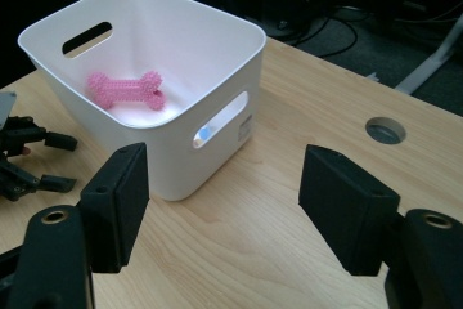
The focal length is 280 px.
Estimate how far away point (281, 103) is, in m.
0.424
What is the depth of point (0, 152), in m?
0.322
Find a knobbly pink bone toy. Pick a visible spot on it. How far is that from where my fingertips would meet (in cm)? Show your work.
Where the fingertips would meet: at (223, 170), depth ≈ 11.2 cm
Knobbly pink bone toy: at (112, 90), depth ≈ 41.4 cm
Forward = object depth - fingertip depth = 41.4 - 11.2 = 30.2 cm
Right of the fingertips ≈ -14.1 cm
Down from the fingertips ≈ -10.1 cm
Total distance = √(forward² + right² + down²) = √(30.2² + (-14.1)² + (-10.1)²) = 34.8 cm
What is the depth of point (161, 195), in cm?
32.3
